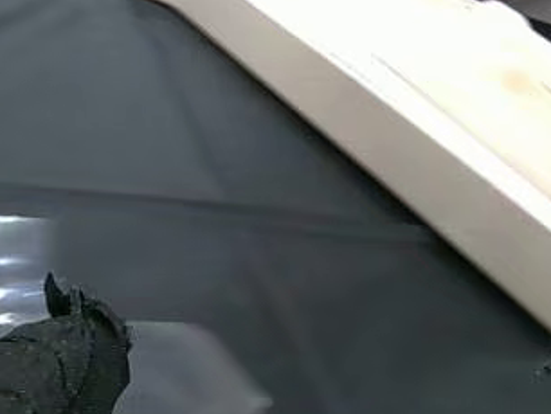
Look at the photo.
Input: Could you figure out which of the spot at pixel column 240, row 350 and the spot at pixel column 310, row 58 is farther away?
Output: the spot at pixel column 310, row 58
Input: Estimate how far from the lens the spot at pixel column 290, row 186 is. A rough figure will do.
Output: 344mm
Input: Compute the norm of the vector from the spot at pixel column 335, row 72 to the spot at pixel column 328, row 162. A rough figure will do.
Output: 46mm
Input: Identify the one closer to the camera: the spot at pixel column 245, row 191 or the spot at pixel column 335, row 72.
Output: the spot at pixel column 245, row 191
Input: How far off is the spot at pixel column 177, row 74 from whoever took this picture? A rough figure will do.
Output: 408mm
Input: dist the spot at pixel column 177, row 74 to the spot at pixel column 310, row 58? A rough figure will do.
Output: 74mm
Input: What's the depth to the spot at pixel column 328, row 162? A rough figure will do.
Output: 379mm
